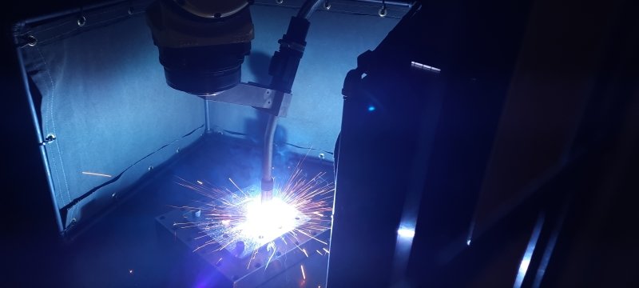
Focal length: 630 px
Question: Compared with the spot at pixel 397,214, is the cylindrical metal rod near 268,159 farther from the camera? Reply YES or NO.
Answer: YES

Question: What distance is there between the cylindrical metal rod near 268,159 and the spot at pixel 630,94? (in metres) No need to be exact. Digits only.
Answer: 0.82

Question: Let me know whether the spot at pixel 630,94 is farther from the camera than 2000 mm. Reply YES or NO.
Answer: NO

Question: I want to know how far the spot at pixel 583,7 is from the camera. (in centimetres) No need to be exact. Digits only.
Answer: 136

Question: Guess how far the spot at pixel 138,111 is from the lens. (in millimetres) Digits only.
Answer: 1726

